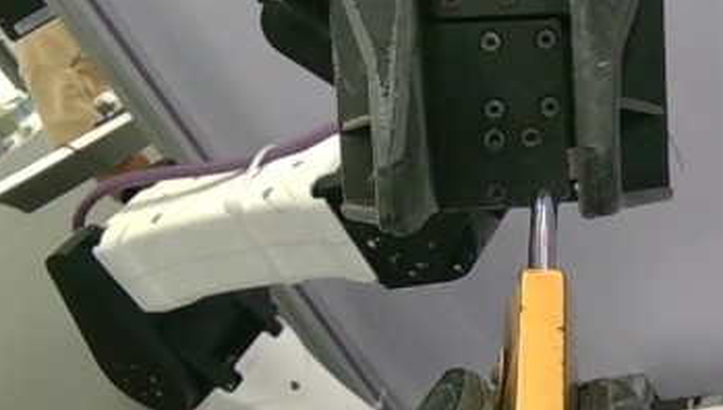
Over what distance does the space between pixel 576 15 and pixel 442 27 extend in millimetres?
47

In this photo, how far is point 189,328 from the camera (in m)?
0.554

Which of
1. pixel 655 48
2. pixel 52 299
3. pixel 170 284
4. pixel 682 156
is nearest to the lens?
pixel 655 48

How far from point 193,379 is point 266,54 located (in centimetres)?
31.8

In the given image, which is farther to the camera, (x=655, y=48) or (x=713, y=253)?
(x=713, y=253)

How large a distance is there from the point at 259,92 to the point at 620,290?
1.179ft

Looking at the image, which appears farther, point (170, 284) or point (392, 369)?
point (392, 369)

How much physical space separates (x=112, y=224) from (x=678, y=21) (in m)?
0.400

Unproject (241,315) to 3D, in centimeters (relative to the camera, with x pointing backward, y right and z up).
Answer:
(-57.4, -7.1, -6.9)

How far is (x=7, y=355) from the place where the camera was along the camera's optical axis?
2.586 m

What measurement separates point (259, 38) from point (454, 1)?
55.4 cm

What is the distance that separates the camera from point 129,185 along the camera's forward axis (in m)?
0.547

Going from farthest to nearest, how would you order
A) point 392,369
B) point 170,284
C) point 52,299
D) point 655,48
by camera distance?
point 52,299 > point 392,369 > point 170,284 > point 655,48

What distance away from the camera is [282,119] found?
2.666ft

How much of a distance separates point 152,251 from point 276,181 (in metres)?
0.105

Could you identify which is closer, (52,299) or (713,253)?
(713,253)

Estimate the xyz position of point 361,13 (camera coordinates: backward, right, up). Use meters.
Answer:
(-0.204, 0.001, 0.042)

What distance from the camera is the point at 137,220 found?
504 millimetres

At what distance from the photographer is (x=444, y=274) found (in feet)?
1.223

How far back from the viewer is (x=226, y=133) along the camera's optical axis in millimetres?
845

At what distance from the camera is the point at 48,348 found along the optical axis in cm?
268.5

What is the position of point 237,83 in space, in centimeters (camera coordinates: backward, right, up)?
(-80.7, -10.0, 10.1)

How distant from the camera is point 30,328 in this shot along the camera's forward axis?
2661mm
